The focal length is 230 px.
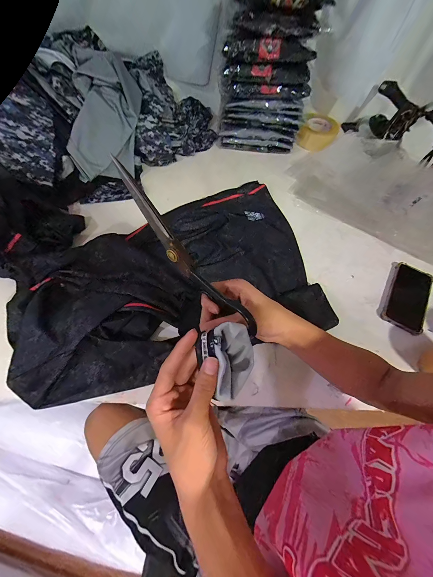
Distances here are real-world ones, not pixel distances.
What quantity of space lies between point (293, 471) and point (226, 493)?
13.6cm

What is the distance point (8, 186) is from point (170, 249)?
49.2cm

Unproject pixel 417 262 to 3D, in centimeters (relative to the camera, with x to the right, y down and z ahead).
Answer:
(47.8, -6.2, 55.1)

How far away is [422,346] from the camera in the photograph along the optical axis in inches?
17.96

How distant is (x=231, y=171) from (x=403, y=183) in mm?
468

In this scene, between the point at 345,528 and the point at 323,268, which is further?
the point at 323,268

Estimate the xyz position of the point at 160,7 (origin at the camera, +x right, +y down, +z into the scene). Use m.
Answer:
(-0.145, -0.732, 0.604)

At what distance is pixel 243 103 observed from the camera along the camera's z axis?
2.055 ft

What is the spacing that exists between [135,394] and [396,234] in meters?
0.677

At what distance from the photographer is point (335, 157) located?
651 mm

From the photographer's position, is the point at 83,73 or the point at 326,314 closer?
the point at 326,314

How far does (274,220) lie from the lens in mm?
603

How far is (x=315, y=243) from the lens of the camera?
1.895 ft

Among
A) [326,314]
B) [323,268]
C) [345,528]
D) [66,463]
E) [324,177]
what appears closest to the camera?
[345,528]

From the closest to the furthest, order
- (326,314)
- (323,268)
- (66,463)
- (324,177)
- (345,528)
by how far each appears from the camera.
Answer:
(345,528), (326,314), (323,268), (324,177), (66,463)

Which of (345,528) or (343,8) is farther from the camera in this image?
(343,8)

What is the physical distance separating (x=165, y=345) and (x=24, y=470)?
1.031 metres

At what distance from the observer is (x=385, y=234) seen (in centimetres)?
57.2

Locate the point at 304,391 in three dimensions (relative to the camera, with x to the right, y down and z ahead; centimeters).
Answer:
(16.2, 19.0, 42.7)

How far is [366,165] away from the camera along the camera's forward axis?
64.1 cm

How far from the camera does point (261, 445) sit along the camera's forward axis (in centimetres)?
45.3

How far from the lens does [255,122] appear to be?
0.661 meters

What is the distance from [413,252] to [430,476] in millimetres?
518
